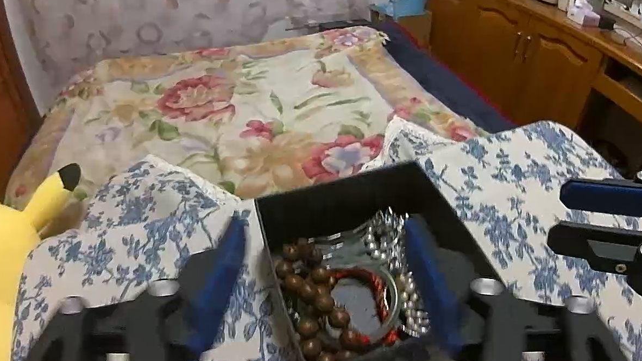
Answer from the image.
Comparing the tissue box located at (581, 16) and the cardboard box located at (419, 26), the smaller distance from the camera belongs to the tissue box.
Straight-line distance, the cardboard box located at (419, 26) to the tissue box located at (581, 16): 36.5 inches.
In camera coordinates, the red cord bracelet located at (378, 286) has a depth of 8.6 inches.
